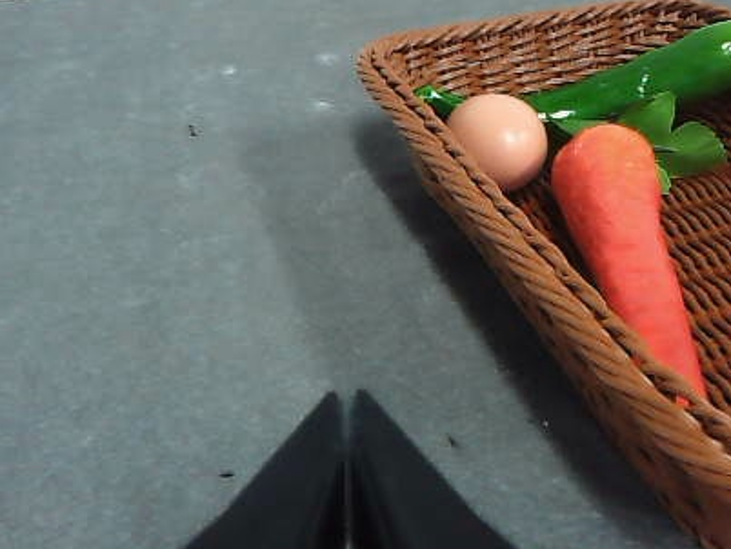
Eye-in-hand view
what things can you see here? there's a wicker basket holding an egg, a carrot and a long green vegetable, on a grey surface, with dark gripper fingers at the bottom.
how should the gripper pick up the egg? gently, with a light grip
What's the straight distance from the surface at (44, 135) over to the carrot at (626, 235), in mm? 325
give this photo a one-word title groceries
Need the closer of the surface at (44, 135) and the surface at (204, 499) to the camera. surface at (204, 499)
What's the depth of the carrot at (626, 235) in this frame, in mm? 295
